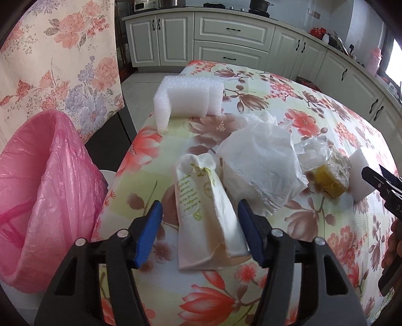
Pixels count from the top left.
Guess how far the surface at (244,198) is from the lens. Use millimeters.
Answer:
approximately 112 mm
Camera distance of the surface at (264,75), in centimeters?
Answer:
approximately 31.3 cm
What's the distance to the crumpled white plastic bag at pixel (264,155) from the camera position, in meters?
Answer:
approximately 0.105 m
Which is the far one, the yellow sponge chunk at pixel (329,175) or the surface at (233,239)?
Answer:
the yellow sponge chunk at pixel (329,175)
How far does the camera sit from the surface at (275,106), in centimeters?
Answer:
approximately 24.2 cm
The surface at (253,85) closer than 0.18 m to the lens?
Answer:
no
